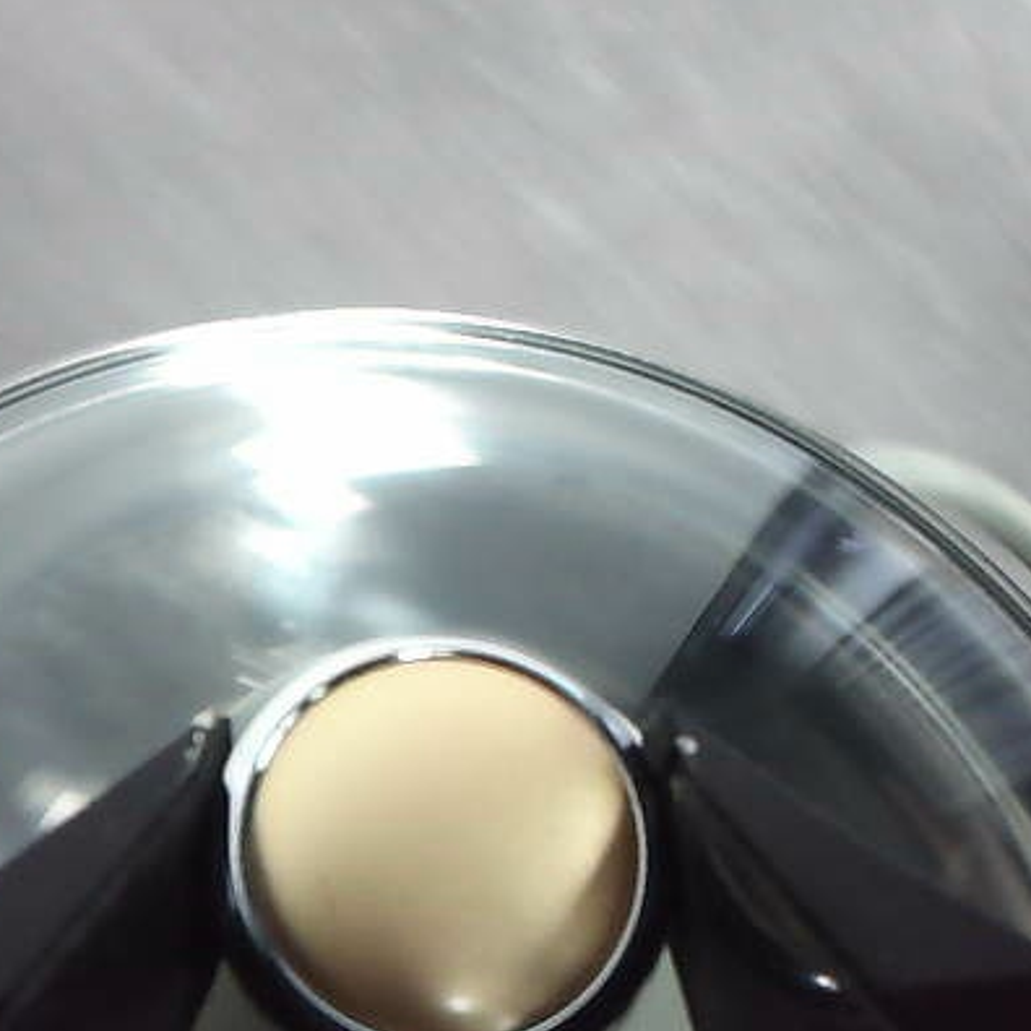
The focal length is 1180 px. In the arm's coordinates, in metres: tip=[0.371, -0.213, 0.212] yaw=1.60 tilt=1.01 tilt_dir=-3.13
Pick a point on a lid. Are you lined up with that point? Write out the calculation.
Lid: at (121, 548)
Where the gripper would land, going straight down: (438, 751)
Offset right in the picture ≈ -0.054 m
Offset up in the picture ≈ 0.063 m
Picture right, in the arm's axes = (cos(yaw), sin(yaw)) = (cos(1.60), sin(1.60)) = (-0.029, 1.000)
Picture up, in the arm's axes = (-sin(yaw), cos(yaw)) = (-1.000, -0.029)
Move = offset right × picture right + offset up × picture up = -0.054 × (-0.029, 1.000) + 0.063 × (-1.000, -0.029) = (-0.061, -0.056) m
New position = tip + move = (0.371, -0.213) + (-0.061, -0.056) = (0.310, -0.269) m
Distance to move = √((-0.061)² + (-0.056)²) = 0.083 m
Lined up (within 0.02 m)? 0.083 ≥ 0.02, so no
